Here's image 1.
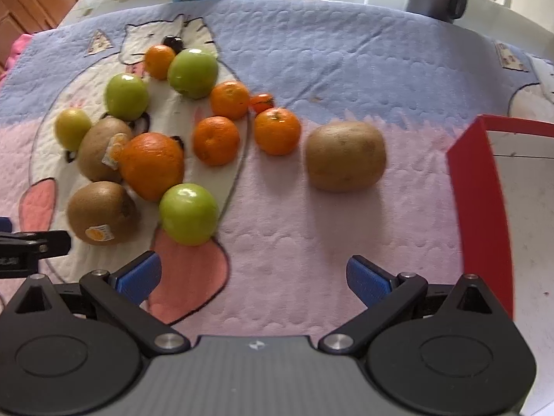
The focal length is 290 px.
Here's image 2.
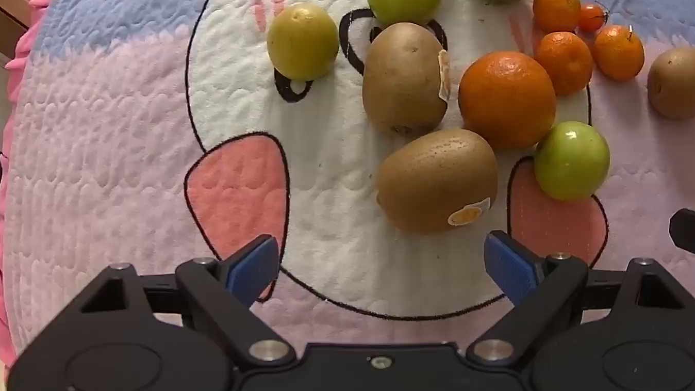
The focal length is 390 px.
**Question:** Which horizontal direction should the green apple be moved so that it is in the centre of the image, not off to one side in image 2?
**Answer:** Left.

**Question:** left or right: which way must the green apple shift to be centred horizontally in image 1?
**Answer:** Right.

